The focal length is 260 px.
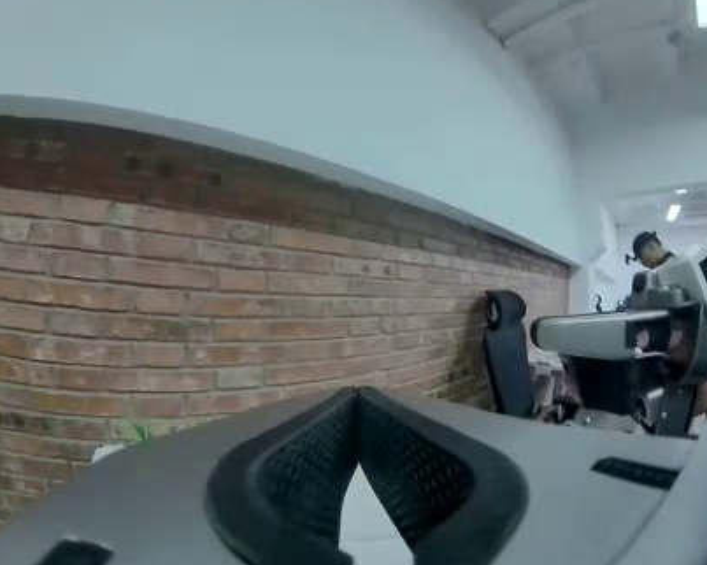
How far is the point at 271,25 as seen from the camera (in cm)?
44.9

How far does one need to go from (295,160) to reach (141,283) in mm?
432

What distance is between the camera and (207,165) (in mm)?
531

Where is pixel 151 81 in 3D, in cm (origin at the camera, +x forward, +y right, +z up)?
(33.5, -37.6, 36.2)

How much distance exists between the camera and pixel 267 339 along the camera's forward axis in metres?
0.631

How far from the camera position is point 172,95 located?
0.362 metres

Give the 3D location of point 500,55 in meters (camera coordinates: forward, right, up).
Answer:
(1.224, 0.967, 1.460)

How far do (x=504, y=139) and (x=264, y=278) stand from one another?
4.312ft

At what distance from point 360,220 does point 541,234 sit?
1262mm

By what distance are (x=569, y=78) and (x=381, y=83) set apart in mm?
2621

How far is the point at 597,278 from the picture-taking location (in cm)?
227.8

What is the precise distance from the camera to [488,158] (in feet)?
3.274

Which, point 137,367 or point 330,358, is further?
point 330,358

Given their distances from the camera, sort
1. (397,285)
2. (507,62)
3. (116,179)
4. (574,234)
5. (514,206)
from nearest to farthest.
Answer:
(116,179), (397,285), (514,206), (507,62), (574,234)

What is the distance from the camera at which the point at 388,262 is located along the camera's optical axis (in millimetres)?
848

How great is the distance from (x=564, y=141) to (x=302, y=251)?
2978 millimetres

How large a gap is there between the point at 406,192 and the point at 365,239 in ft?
0.612

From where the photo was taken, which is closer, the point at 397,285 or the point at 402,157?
the point at 402,157

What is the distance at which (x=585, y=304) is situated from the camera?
2.154 metres

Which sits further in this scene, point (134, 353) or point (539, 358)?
point (539, 358)

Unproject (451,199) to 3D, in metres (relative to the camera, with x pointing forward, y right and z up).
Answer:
(0.825, 0.330, 0.277)

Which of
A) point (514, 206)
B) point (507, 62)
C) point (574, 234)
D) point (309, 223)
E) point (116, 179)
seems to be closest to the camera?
point (116, 179)

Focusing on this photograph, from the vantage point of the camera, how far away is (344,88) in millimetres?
575
